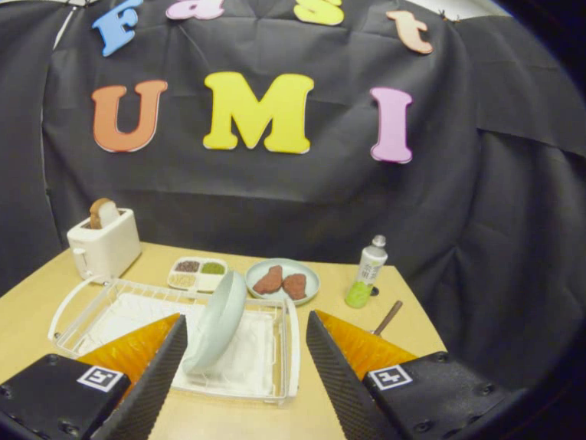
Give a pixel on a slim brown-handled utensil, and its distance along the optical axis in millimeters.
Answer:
(388, 317), 357 millimeters

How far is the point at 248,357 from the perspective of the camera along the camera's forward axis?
37.4 cm

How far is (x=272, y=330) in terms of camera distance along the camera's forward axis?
1.494ft

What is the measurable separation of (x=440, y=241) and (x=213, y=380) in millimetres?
975

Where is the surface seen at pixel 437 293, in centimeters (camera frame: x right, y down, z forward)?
(68.8, 38.1, 95.1)

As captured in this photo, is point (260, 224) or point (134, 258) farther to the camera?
point (260, 224)

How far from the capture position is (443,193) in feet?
2.725

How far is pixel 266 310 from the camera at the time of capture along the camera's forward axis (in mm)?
511

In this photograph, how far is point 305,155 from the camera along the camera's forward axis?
0.752 m

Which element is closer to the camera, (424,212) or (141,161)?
(141,161)

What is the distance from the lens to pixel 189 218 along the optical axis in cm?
79.3

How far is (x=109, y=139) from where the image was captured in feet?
2.070

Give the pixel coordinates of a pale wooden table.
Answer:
(241, 428)

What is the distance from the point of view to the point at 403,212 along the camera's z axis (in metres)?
0.851

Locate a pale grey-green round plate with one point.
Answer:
(217, 320)

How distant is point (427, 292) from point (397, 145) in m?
0.757

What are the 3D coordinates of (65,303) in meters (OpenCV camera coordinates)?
(-0.384, 0.174, 0.263)

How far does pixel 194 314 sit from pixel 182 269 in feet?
0.597

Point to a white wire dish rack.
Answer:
(99, 305)

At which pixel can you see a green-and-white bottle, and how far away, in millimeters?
(367, 273), 533 millimeters

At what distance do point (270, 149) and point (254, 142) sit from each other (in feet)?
0.186

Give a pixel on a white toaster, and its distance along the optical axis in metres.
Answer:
(105, 244), 0.452 metres
